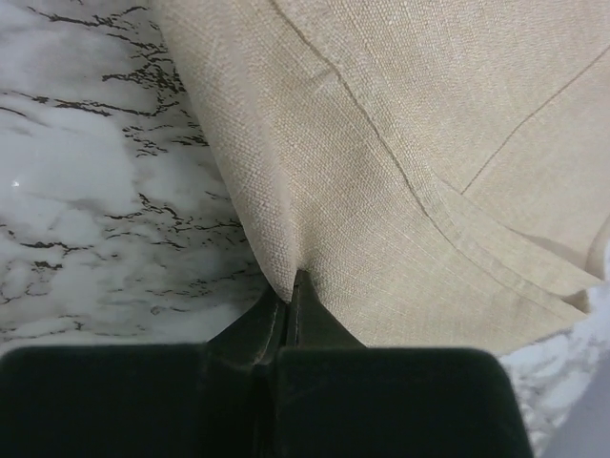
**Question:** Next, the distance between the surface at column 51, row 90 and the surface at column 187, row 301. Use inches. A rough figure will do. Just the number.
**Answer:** 3

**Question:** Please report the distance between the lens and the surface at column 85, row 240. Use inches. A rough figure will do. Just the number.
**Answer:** 4

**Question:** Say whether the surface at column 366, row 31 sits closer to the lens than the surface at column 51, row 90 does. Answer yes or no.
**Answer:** No

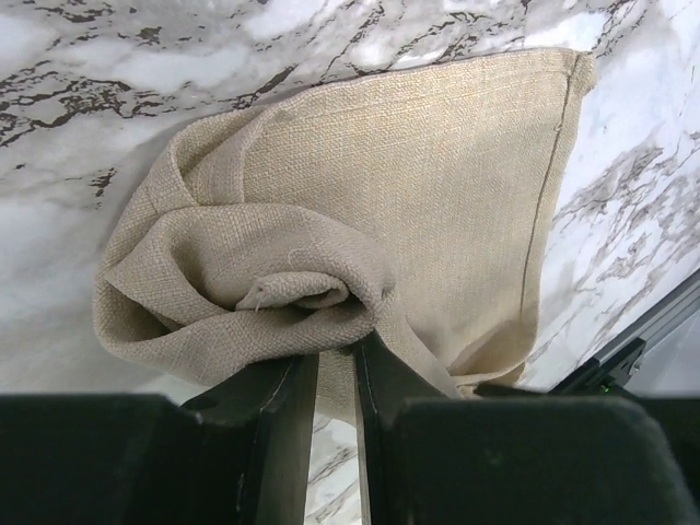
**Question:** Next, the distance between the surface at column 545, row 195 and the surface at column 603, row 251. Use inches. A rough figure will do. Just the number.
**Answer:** 5

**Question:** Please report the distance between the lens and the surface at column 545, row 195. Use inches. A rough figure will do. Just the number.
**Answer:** 9

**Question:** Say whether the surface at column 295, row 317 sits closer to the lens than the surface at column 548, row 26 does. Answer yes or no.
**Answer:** Yes

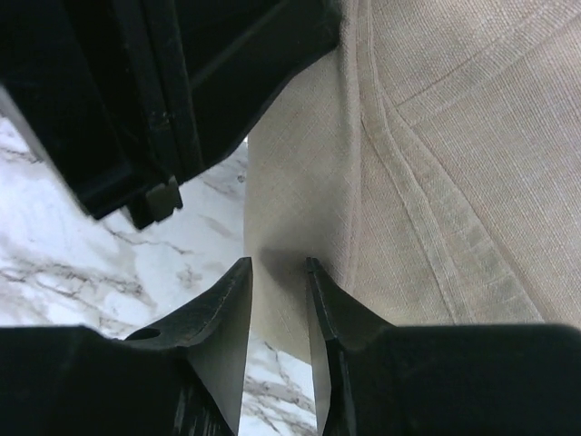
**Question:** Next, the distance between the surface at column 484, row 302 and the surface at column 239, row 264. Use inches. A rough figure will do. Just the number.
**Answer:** 5

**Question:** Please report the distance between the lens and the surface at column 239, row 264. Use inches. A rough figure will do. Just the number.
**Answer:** 5

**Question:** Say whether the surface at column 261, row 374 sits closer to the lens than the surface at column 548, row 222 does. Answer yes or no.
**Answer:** No

